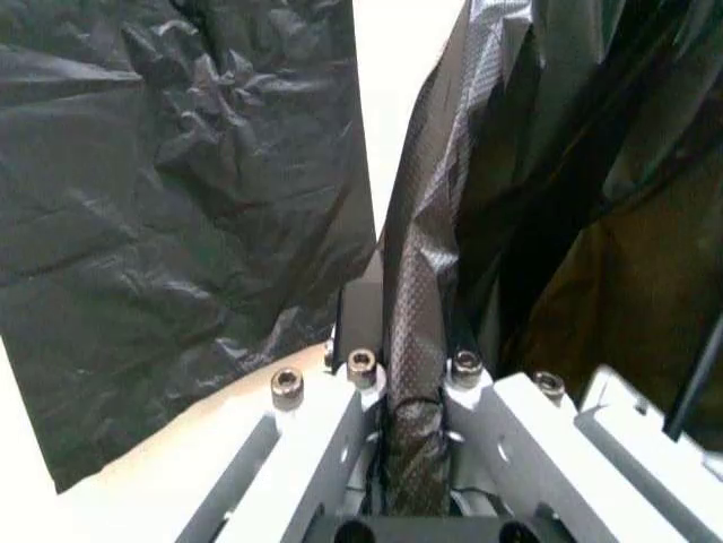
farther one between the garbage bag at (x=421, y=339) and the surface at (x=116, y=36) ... the surface at (x=116, y=36)
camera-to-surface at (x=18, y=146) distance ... 23.9 cm
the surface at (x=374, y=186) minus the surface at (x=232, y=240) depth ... 11.4 cm
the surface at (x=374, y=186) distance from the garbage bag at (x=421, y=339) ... 39.0 cm
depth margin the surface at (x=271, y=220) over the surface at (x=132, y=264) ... 6.7 cm
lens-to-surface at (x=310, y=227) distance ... 39.0 cm
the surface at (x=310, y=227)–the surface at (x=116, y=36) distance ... 20.1 cm
